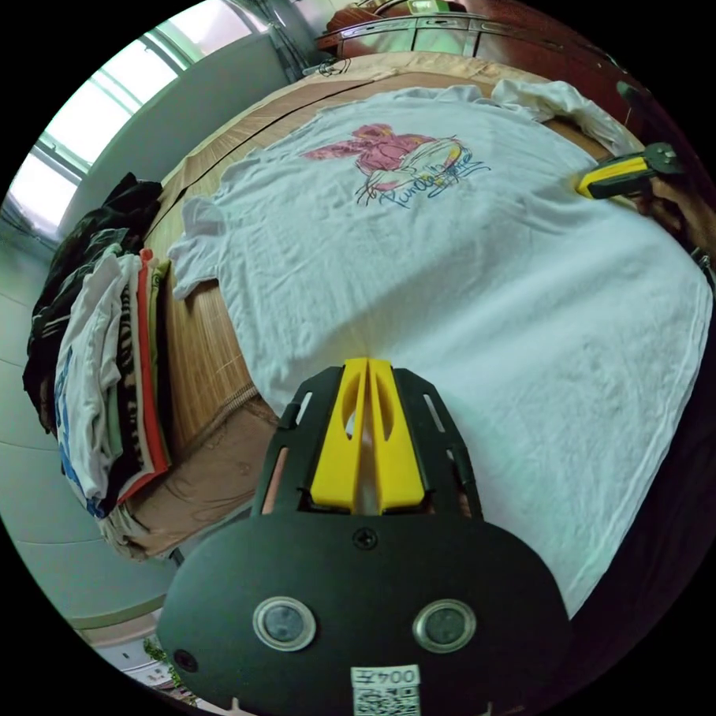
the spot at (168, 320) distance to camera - 11 inches.
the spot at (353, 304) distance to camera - 7 inches.
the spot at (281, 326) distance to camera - 8 inches.
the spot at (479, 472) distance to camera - 5 inches.
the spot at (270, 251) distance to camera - 9 inches.
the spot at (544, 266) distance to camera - 5 inches.
